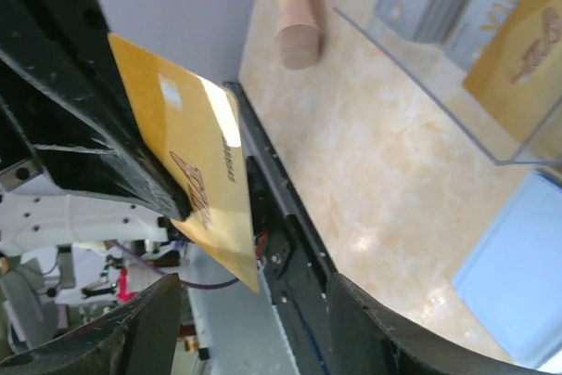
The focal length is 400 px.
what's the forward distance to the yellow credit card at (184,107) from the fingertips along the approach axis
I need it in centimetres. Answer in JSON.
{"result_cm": 1.6}
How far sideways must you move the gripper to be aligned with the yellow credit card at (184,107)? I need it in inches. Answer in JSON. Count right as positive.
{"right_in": -0.7}
